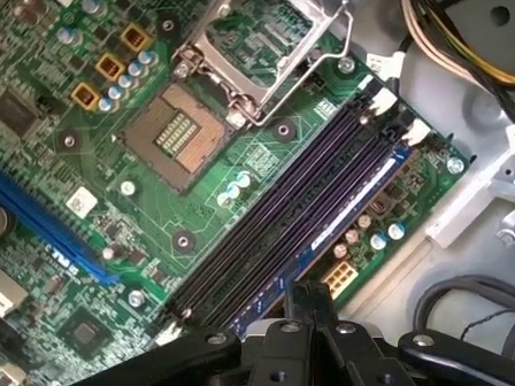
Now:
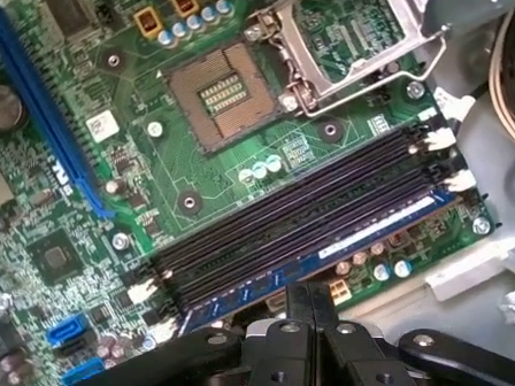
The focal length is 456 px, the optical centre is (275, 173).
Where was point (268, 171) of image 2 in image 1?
[241, 188]
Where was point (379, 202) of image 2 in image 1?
[352, 179]
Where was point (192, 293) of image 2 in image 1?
[215, 322]
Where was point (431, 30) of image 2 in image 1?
[334, 8]
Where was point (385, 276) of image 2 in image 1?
[382, 244]
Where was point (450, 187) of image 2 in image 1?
[409, 142]
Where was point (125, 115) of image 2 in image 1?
[98, 185]
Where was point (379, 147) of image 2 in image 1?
[333, 129]
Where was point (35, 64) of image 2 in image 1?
[3, 171]
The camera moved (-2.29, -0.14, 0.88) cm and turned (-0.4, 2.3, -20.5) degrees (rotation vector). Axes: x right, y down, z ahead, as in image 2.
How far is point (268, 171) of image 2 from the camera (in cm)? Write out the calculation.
Match in image 1: (241, 188)
Lens distortion: small
Without the rotation = (241, 188) rotated by (0.4, -2.3, 20.5) degrees = (220, 169)
Parallax in x = 220 - 268 = -48 px
Pixels from centre = 220 - 275 = -55 px
Depth = (focal length × move right - pixels from centre × move ahead) / parallax = (456 × (-2.29) - (-55) × 0.88) / (-48) = (-1044.24 - (-48.4)) / (-48) = -995.84 / (-48) = 20.7 cm
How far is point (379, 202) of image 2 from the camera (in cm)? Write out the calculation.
Match in image 1: (352, 179)
Lens distortion: small
Without the rotation = (352, 179) rotated by (0.4, -2.3, 20.5) degrees = (327, 199)
Parallax in x = 327 - 379 = -52 px
Pixels from centre = 327 - 275 = 52 px
Depth = (focal length × move right - pixels from centre × move ahead) / parallax = (456 × (-2.29) - 52 × 0.88) / (-52) = (-1044.24 - 45.76) / (-52) = -1090 / (-52) = 21.0 cm
